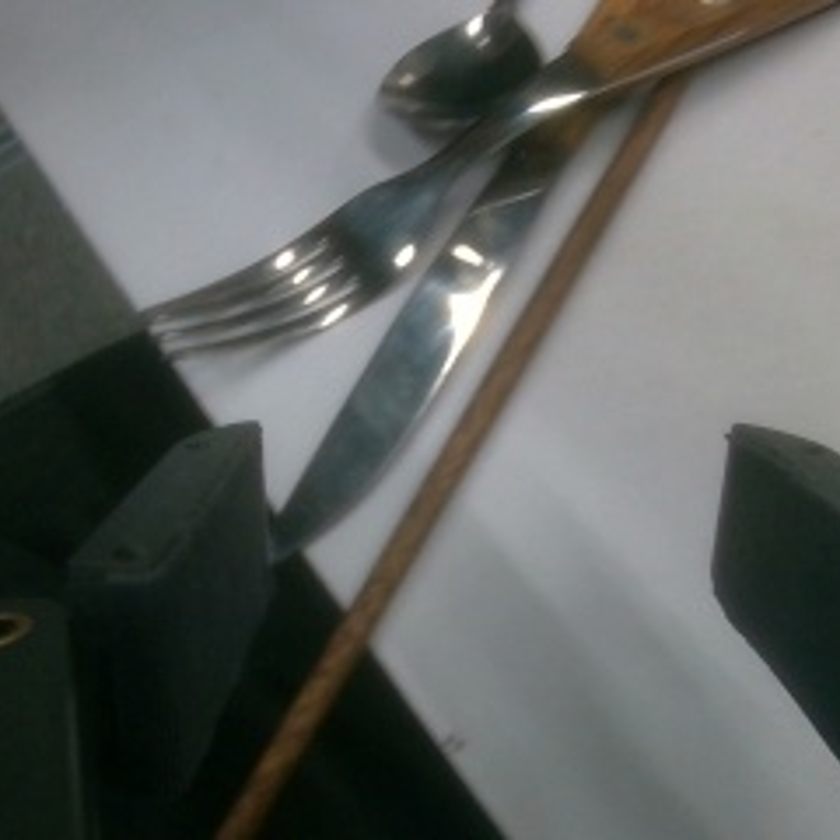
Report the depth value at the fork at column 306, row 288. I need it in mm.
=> 162 mm
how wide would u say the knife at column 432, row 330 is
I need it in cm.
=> 1.5 cm
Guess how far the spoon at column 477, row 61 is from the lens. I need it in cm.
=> 17.3 cm
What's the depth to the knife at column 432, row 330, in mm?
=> 153 mm
